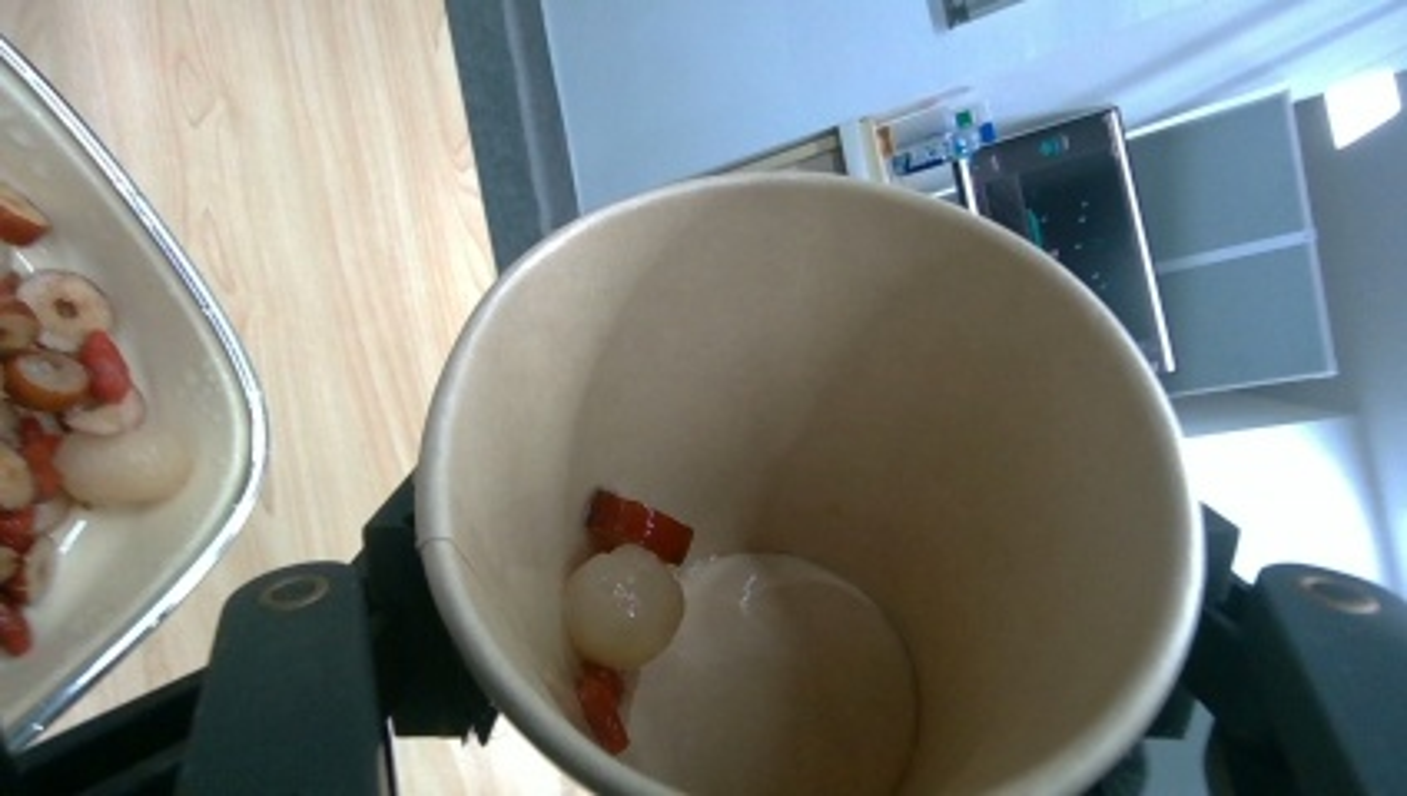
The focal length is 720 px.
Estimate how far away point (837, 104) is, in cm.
140.3
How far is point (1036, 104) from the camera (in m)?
1.559
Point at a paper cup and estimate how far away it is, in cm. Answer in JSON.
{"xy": [814, 499], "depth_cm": 14.3}
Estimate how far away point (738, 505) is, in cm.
14.7
